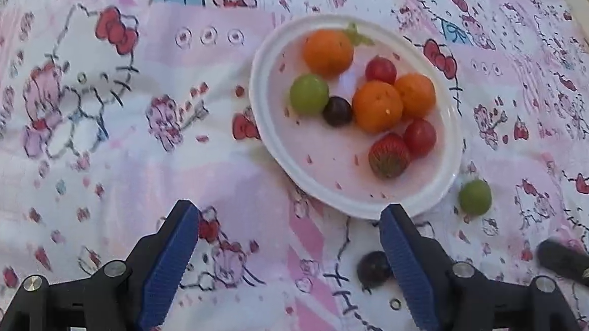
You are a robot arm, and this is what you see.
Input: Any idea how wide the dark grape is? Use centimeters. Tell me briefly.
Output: I'd put it at 2.6 centimeters.
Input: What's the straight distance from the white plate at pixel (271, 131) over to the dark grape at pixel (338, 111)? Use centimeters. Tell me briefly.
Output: Somewhere around 6.3 centimeters.
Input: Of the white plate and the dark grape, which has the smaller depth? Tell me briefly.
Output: It's the white plate.
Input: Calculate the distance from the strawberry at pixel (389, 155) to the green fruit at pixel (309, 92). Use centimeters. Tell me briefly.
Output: Just about 7.8 centimeters.
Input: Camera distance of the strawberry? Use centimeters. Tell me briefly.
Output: Estimated at 22.3 centimeters.
